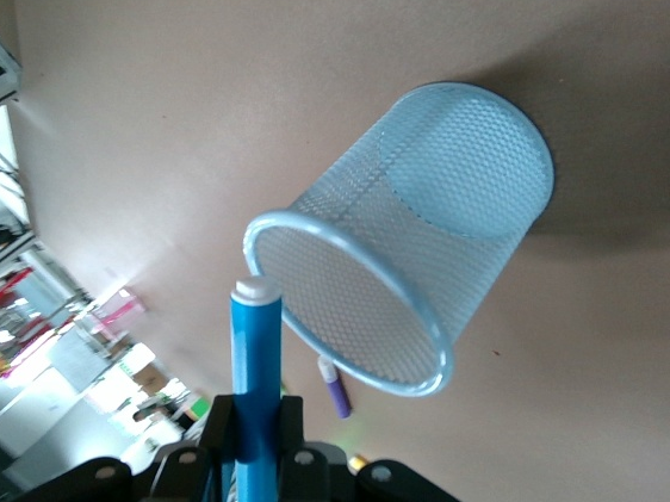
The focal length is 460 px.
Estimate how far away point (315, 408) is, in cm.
68.4
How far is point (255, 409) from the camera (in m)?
0.141
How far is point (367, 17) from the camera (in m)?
0.188
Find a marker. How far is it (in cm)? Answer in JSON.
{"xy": [256, 375], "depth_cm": 13.8}
